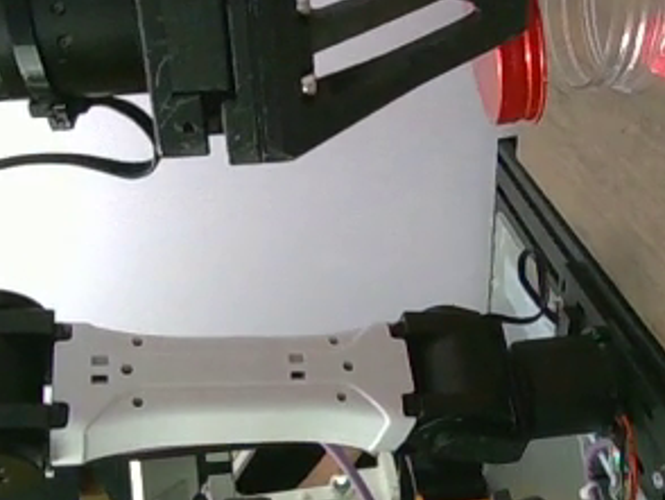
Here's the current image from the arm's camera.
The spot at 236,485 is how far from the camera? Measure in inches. 42.1 in.
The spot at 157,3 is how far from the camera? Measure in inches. 8.4 in.
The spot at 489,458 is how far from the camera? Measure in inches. 21.0 in.
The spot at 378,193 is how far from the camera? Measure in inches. 32.5 in.
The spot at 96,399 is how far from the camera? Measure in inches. 17.8 in.
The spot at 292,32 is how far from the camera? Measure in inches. 8.7 in.
